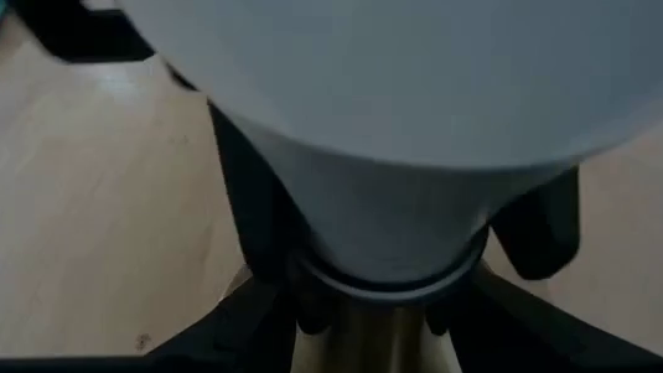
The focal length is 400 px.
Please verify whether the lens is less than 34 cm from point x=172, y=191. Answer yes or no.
Yes
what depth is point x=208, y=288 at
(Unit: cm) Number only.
14.3
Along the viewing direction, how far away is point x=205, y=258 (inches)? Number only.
6.0
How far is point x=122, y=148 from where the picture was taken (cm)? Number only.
19.6
